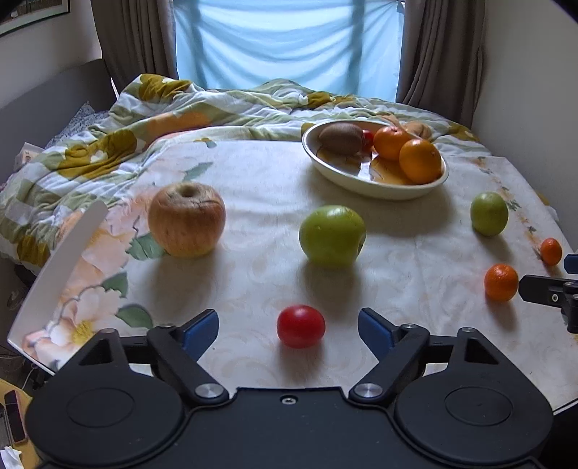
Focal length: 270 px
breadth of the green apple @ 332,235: 5.3 cm
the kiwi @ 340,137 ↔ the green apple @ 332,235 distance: 19.3 cm
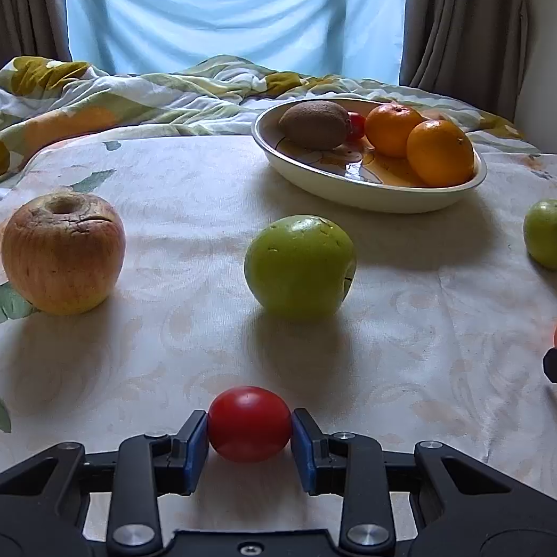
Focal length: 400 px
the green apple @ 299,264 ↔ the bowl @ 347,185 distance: 9.7 cm
